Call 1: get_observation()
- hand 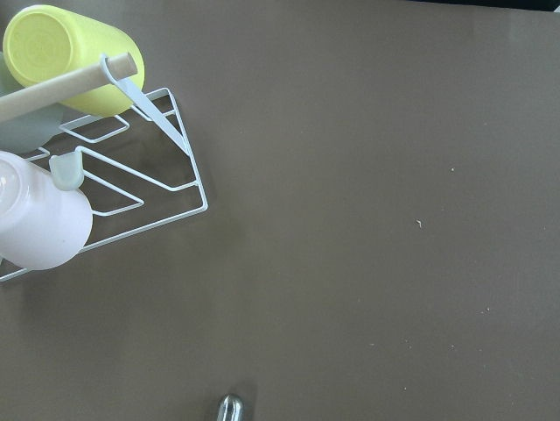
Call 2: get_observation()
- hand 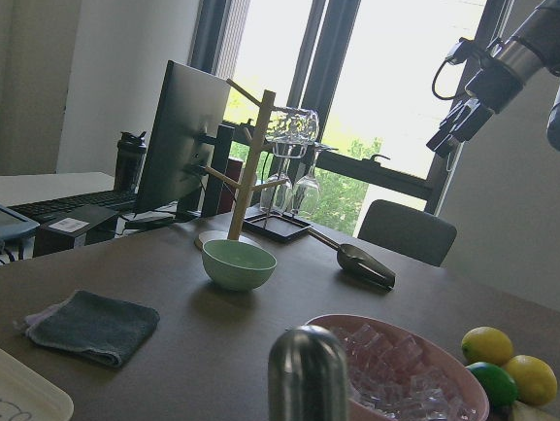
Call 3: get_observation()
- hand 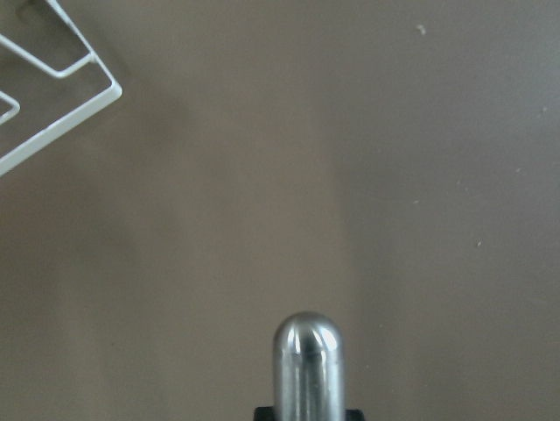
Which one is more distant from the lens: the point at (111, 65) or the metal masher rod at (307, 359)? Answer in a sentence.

The point at (111, 65) is further away.

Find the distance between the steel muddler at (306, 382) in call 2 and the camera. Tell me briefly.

Close to 13.6 centimetres.

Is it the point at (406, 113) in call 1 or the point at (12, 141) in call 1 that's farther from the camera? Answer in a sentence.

It's the point at (406, 113) in call 1.

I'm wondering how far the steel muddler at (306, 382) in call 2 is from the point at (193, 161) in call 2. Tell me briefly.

108.2 centimetres

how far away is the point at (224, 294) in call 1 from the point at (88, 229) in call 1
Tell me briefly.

Approximately 13.8 centimetres.

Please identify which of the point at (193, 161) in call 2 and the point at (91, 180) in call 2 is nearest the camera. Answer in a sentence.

The point at (193, 161) in call 2 is in front.

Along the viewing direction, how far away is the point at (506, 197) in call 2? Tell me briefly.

215.2 centimetres.

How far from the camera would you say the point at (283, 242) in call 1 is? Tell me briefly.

Around 40.2 centimetres.

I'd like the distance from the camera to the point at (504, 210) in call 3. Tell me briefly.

Looks like 27.0 centimetres.

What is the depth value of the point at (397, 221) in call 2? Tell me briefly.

Close to 223.7 centimetres.

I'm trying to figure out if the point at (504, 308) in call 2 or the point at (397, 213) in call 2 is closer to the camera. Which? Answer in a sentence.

The point at (504, 308) in call 2 is closer.

